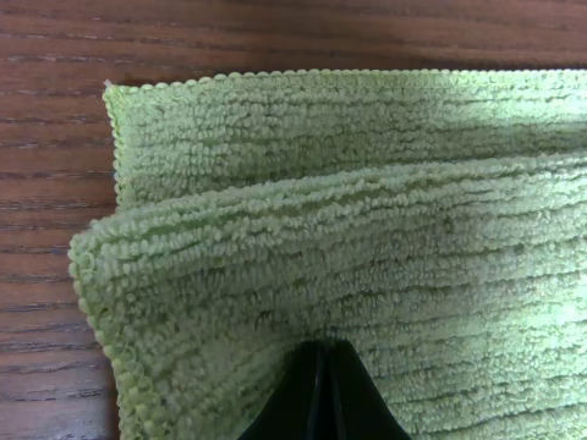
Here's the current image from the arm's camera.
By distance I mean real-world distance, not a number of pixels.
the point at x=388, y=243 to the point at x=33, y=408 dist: 0.089 m
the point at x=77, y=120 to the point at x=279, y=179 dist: 0.049 m
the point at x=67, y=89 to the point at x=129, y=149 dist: 0.021 m
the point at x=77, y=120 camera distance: 0.096 m
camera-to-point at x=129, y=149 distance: 0.093 m
